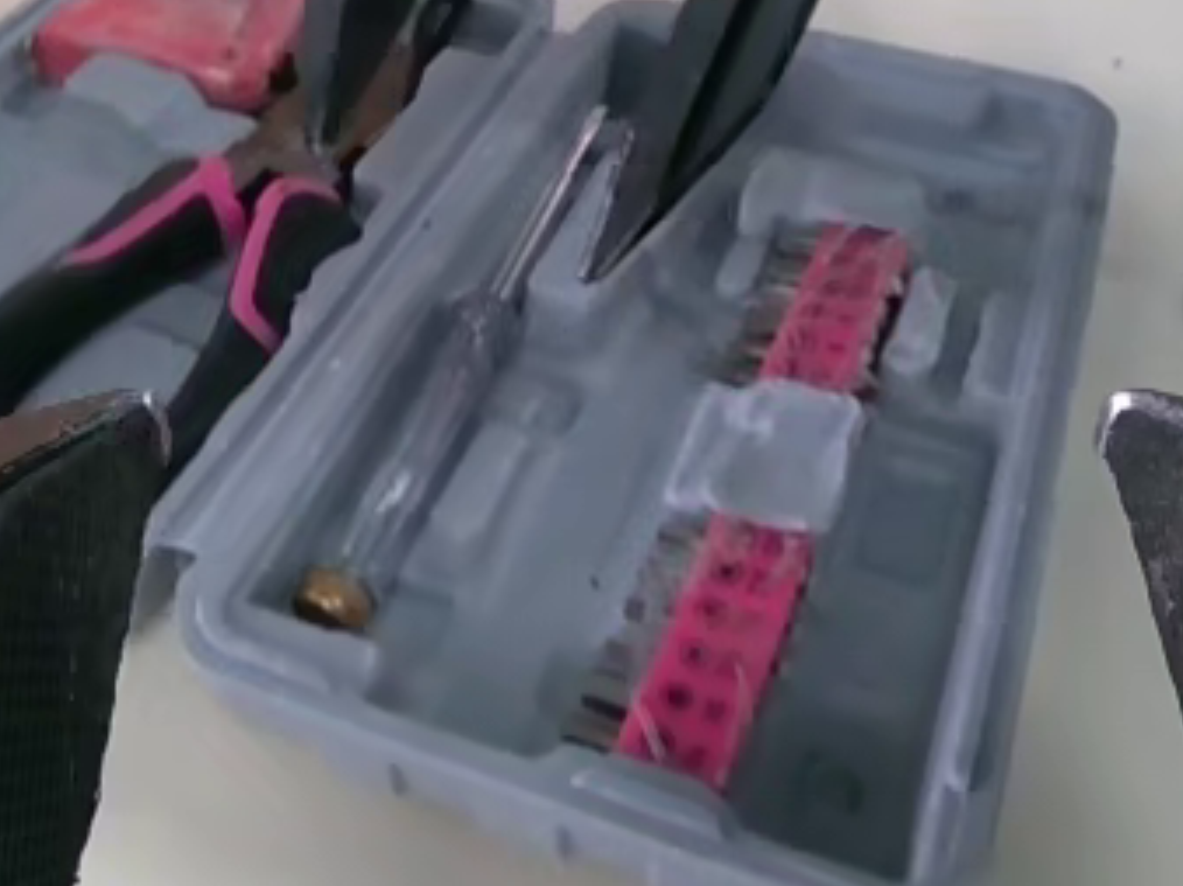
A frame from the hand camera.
Question: nearer the camera? the pink bit strip near column 736, row 604 or the tool case near column 628, row 435
Answer: the pink bit strip

Question: Compute the depth of the pliers near column 264, row 208 in camera coordinates. No need to be exact.
Answer: ~11 inches

